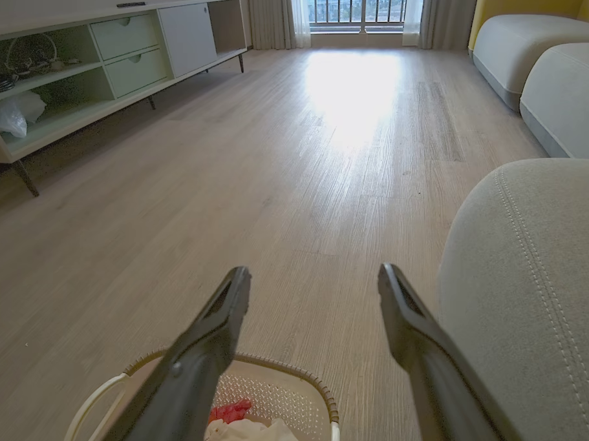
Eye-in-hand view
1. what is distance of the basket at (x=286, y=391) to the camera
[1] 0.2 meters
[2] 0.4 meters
2
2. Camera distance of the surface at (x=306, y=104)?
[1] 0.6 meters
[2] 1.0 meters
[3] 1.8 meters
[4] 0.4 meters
3
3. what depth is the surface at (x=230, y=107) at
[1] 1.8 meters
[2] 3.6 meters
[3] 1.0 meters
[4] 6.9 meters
1
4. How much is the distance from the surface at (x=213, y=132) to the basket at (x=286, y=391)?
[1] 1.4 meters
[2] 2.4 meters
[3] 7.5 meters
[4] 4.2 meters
1
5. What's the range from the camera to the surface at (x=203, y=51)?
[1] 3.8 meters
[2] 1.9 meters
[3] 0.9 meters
2
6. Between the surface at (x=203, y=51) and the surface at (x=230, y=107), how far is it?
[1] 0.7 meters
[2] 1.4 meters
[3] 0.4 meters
3
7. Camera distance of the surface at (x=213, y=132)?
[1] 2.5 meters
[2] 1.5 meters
2
